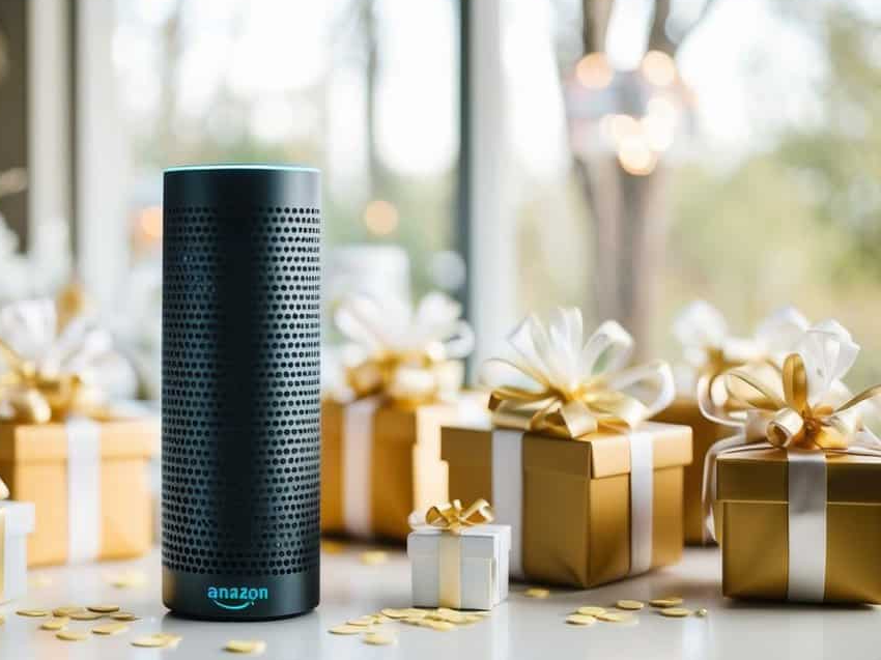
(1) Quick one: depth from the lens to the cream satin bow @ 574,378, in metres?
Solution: Roughly 1.127 m
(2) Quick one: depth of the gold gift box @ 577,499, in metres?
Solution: Roughly 1.097 m
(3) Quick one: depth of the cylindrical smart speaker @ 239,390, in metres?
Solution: Roughly 1.019 m
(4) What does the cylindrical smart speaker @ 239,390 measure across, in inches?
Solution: Roughly 3.0 in
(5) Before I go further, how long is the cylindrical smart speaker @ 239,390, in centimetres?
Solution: Roughly 22.7 cm
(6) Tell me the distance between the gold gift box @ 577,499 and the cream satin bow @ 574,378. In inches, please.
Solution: Roughly 2.8 in
